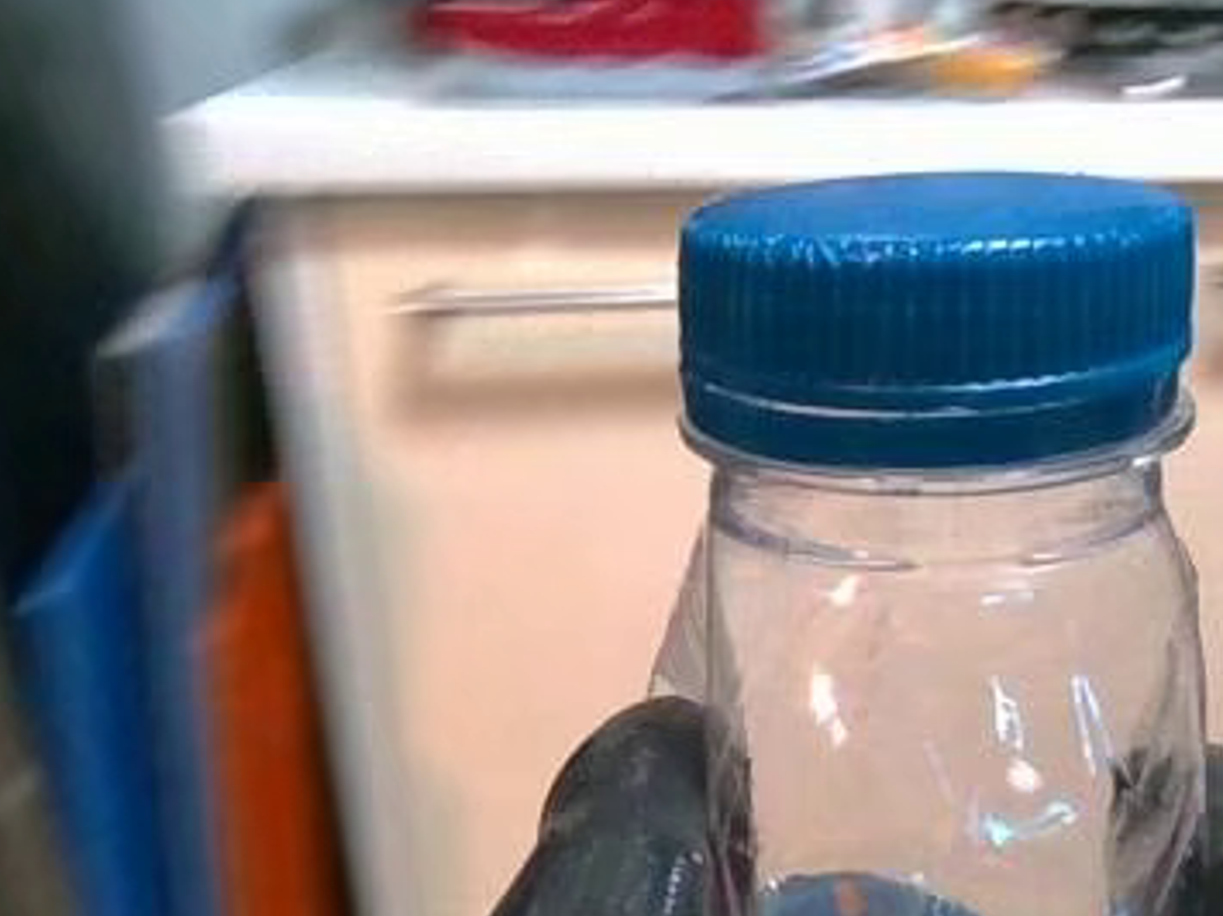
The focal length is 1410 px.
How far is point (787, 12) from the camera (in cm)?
105.5
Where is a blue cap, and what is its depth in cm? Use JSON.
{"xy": [935, 311], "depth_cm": 6.7}
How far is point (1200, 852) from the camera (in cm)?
8.5
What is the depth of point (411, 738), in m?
0.790
